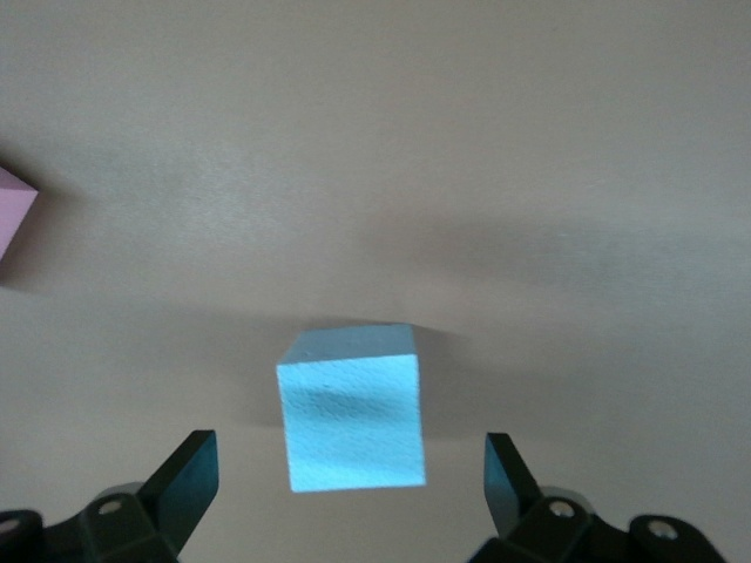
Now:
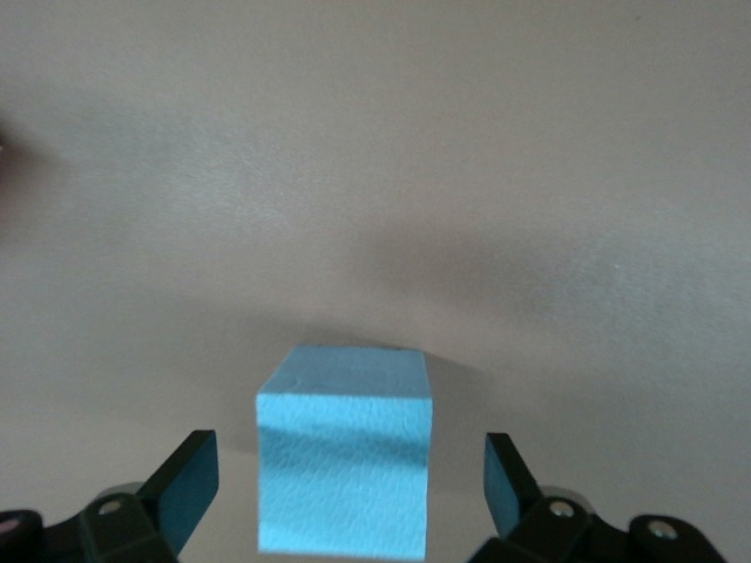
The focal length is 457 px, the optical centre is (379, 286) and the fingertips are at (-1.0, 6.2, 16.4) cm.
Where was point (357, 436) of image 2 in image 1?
[359, 389]
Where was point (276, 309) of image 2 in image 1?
[283, 302]
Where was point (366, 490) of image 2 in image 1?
[372, 433]
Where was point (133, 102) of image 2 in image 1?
[145, 142]
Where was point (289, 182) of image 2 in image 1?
[282, 194]
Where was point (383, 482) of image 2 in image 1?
[385, 425]
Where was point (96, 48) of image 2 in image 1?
[111, 101]
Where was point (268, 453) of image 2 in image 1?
[290, 411]
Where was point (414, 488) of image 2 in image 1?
[411, 427]
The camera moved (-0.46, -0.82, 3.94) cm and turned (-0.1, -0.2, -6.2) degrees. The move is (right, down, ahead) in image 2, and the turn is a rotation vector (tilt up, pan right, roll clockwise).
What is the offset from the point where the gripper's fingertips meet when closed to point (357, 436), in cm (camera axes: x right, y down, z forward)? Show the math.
Same point in image 1: (359, 389)
Lens distortion: small
Corrected for the turn = (359, 389) rotated by (0.1, 0.2, 6.2) degrees = (350, 385)
Disparity in y = 385 - 436 = -51 px
Pixels from centre = 385 - 286 = 99 px
Depth = (focal length * move down - pixels from centre * move ahead) / disparity = (457 * (-0.82) - 99 * 3.94) / (-51) = (-374.74 - 390.06) / (-51) = -764.8 / (-51) = 15.0 cm
Right of the camera = (x - centre x) * depth / focal length = (357 - 379) * 15.0 / 457 = -0.7 cm
Down from the camera = (y - centre y) * depth / focal length = (436 - 286) * 15.0 / 457 = 4.9 cm
Offset = (right, down, depth) - fingertips = (-0.7, 4.9, 15.0) - (-1.0, 6.2, 16.4) = (0.3, -1.3, -1.4) cm
Would the fingertips close on that exact spot? maybe
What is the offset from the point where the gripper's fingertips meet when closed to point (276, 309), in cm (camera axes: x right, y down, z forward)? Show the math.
Same point in image 1: (283, 302)
Lens distortion: small
Corrected for the turn = (283, 302) rotated by (0.1, 0.2, 6.2) degrees = (284, 291)
Disparity in y = 291 - 309 = -18 px
Pixels from centre = 291 - 286 = 5 px
Depth = (focal length * move down - pixels from centre * move ahead) / disparity = (457 * (-0.82) - 5 * 3.94) / (-18) = (-374.74 - 19.7) / (-18) = -394.44 / (-18) = 21.9 cm
Right of the camera = (x - centre x) * depth / focal length = (276 - 379) * 21.9 / 457 = -4.9 cm
Down from the camera = (y - centre y) * depth / focal length = (309 - 286) * 21.9 / 457 = 1.1 cm
Offset = (right, down, depth) - fingertips = (-4.9, 1.1, 21.9) - (-1.0, 6.2, 16.4) = (-3.9, -5.1, 5.5) cm
Would the fingertips close on that exact spot? no
